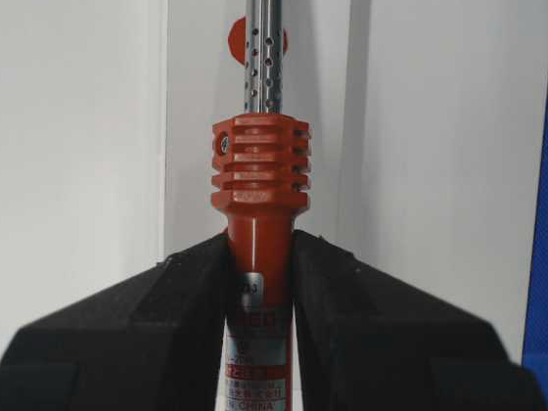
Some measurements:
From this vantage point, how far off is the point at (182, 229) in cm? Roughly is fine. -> 20 cm
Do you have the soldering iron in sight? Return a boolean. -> true
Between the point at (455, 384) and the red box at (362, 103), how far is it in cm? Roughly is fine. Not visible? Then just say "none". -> none
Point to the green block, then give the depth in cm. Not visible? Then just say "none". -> none
